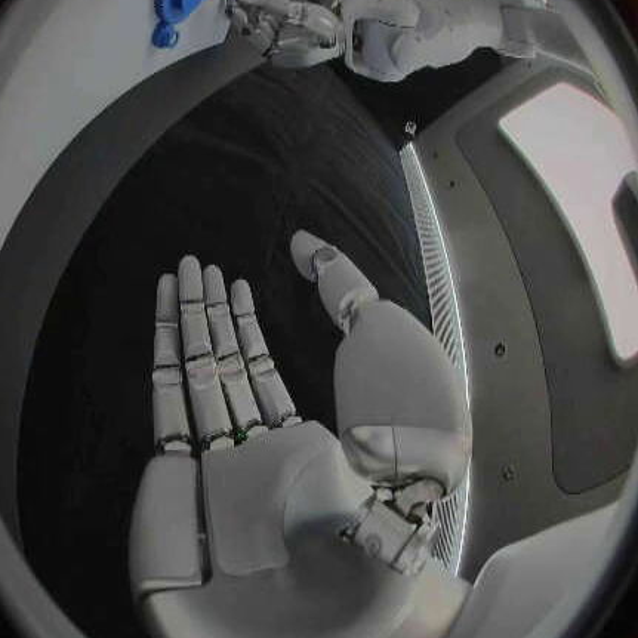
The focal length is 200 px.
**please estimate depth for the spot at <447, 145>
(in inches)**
72.0

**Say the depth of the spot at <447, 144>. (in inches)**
71.8

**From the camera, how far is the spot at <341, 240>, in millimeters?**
959

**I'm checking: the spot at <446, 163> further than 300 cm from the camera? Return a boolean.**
false

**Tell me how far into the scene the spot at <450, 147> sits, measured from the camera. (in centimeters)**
178.4

